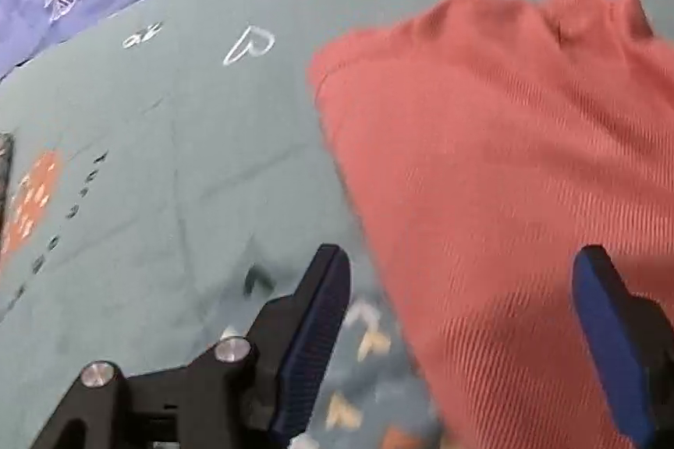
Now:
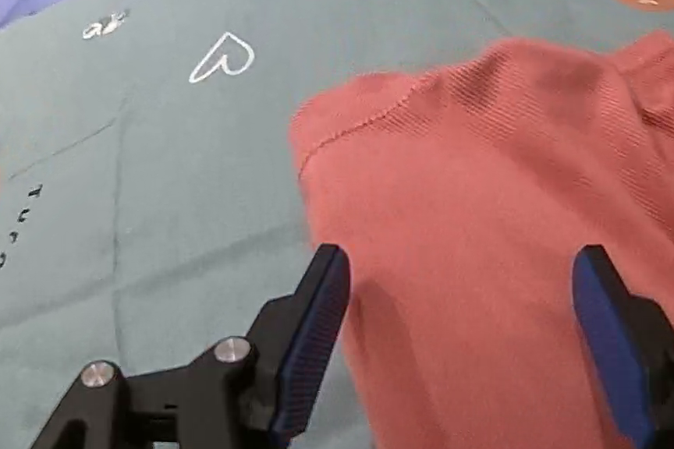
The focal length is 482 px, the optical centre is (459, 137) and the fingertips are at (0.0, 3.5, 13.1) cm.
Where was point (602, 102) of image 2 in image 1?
[529, 32]
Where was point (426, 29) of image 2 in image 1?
[411, 7]
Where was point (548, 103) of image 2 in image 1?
[494, 38]
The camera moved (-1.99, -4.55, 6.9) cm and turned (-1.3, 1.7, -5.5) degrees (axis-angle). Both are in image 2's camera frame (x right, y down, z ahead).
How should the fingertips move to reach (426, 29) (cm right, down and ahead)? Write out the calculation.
Match in image 1: (411, 7)
Lens distortion: too large to triangulate
Depth: about 27.4 cm
Right of the camera: about -1.9 cm
Down from the camera: about -6.3 cm
Offset = (right, down, depth) - fingertips = (-1.9, -6.3, 27.4) - (0.0, 3.5, 13.1) = (-1.9, -9.8, 14.3) cm
Would the fingertips close on that exact spot? no
